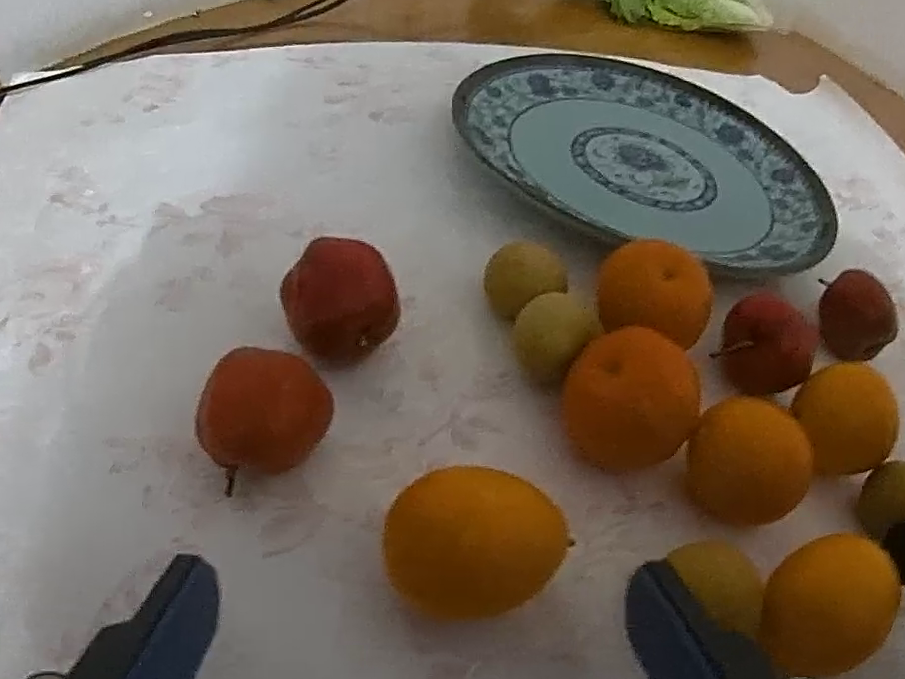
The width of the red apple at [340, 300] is 1.2 inches.
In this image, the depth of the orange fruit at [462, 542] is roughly 4.3 inches.
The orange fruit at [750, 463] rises 1.1 inches from the table.
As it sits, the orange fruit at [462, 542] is 1.2 inches tall.
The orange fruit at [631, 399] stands 1.2 inches high.
